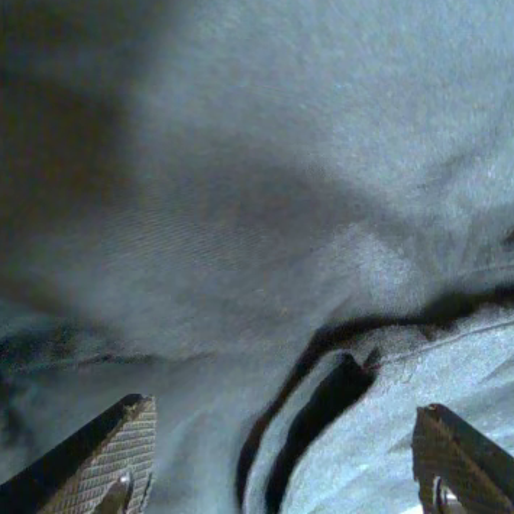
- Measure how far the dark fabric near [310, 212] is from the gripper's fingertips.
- 2.2 inches.
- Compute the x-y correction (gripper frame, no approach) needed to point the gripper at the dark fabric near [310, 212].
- 0.3 inches right / 1.1 inches up.
